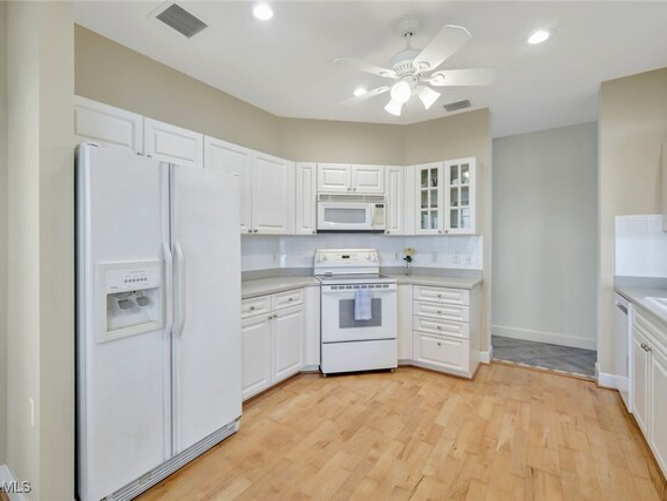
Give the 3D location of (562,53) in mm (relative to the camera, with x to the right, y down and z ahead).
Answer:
(1738, -1502, 2488)

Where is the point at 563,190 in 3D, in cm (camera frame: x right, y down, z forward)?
(292, -76, 416)

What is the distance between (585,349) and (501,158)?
2662 mm

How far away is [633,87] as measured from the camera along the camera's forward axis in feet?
9.47

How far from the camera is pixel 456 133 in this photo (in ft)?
12.3

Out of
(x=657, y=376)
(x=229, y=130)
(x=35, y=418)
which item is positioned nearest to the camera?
(x=35, y=418)

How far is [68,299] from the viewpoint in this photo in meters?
1.49

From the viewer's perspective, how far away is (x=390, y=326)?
3347 mm

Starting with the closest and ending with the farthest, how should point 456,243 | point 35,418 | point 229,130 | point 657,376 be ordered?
point 35,418 → point 657,376 → point 229,130 → point 456,243

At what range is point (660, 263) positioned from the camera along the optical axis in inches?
111

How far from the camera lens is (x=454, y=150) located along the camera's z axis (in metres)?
3.76

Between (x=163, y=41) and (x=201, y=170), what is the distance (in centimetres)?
112

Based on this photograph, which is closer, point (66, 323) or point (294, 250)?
point (66, 323)

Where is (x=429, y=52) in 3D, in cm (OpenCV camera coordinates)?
(55, -114, 185)

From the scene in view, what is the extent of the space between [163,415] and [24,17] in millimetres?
2210

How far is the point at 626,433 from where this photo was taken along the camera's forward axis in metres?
2.31

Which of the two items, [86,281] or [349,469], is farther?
[349,469]

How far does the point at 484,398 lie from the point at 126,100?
12.4 feet

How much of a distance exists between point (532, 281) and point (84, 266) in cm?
482

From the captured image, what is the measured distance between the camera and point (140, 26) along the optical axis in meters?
2.12

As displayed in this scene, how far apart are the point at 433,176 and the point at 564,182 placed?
1866mm

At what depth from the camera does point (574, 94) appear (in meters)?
3.21

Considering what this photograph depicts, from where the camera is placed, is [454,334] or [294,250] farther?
[294,250]
